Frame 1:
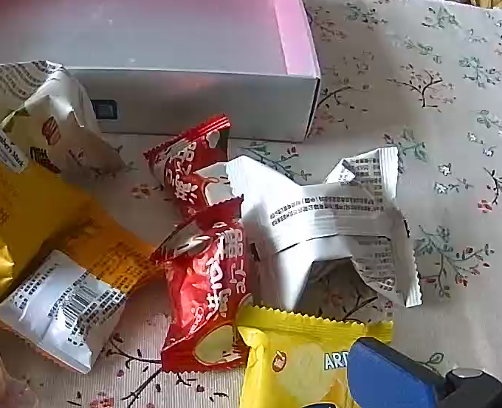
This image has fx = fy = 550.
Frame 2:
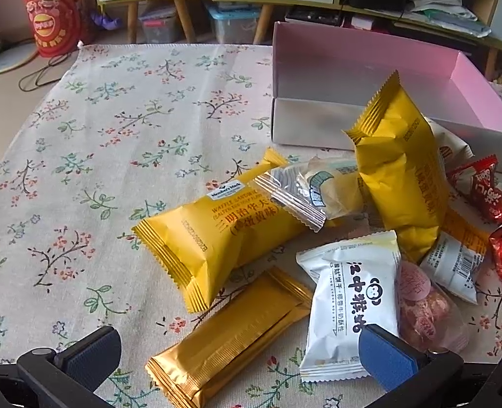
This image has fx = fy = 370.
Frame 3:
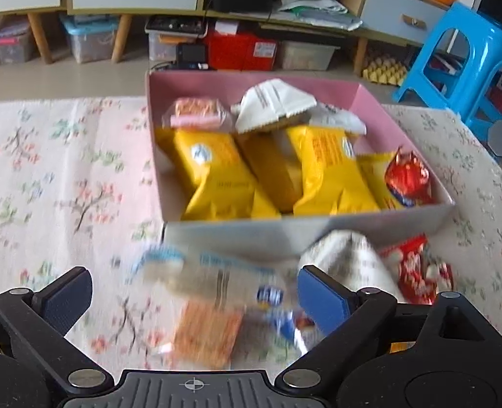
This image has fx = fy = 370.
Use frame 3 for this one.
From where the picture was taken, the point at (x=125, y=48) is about 106 centimetres away.
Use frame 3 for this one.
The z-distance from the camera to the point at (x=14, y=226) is 24 centimetres.
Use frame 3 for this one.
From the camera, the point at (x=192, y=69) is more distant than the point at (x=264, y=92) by 56 centimetres.
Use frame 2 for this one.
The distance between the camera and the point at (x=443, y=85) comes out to 42 centimetres.
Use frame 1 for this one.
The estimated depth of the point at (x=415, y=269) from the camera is 25 centimetres.
